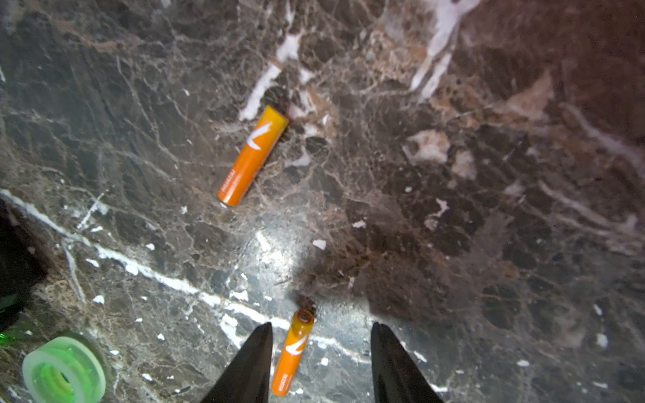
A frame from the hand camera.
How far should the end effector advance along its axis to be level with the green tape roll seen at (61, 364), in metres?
about 0.025 metres
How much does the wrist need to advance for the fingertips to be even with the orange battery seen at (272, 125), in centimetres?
about 3.2 centimetres
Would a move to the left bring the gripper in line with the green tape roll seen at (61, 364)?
yep
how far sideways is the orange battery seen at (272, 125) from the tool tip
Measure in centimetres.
left 1.8 centimetres
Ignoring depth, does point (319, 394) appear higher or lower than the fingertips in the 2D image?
lower
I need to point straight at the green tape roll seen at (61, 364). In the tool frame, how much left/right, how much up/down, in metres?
left 0.162 metres, then down 0.058 metres
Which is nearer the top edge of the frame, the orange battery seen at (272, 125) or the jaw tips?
the orange battery seen at (272, 125)
